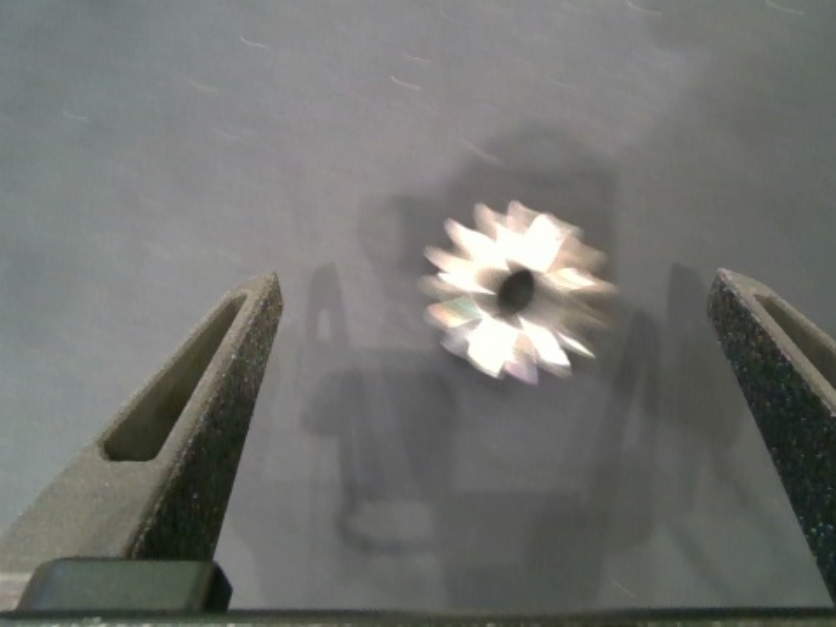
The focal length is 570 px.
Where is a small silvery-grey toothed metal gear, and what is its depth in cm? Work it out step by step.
Location: (514, 321)
Endpoints: (487, 374), (538, 213)
Span in pixels = sqrt((538 - 487)^2 + (374 - 213)^2) = 169 px
Physical span ≈ 3.9 cm
Distance from the camera = focal length * physical span / span in pixels = 570 * 3.9 / 169 = 13.2 cm
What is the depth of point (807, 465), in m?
0.090
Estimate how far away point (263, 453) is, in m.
0.182
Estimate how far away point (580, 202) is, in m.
0.153
